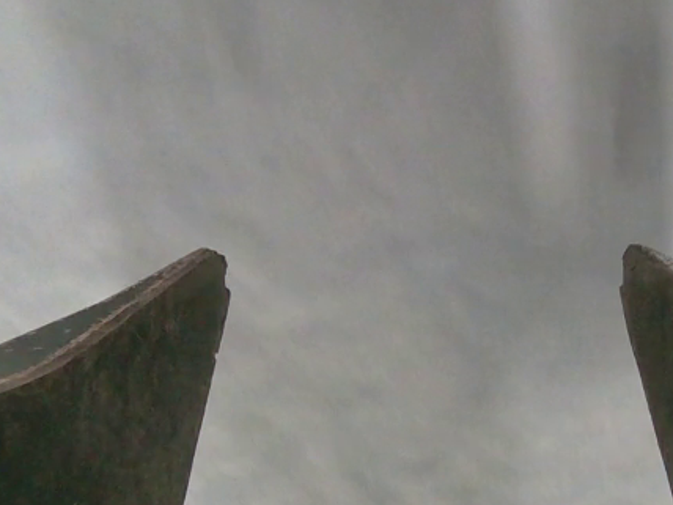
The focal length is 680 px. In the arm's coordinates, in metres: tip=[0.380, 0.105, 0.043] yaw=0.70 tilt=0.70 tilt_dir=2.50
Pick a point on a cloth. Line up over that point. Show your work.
Cloth: pixel (408, 49)
Going straight down, the gripper lands at: (444, 228)
Error right in the image ≈ -0.008 m
Error up in the image ≈ 0.046 m
Image right, in the arm's axes = (cos(yaw), sin(yaw)) = (cos(0.70), sin(0.70)) = (0.765, 0.644)
Image up, in the arm's axes = (-sin(yaw), cos(yaw)) = (-0.644, 0.765)
Move = error right × image right + error up × image up = -0.008 × (0.765, 0.644) + 0.046 × (-0.644, 0.765) = (-0.036, 0.030) m
Target = tip + move = (0.380, 0.105) + (-0.036, 0.030) = (0.344, 0.135) m
Distance to move = √((-0.036)² + 0.030²) = 0.047 m
Lined up to begin with (within 0.02 m)? 0.047 ≥ 0.02, so no
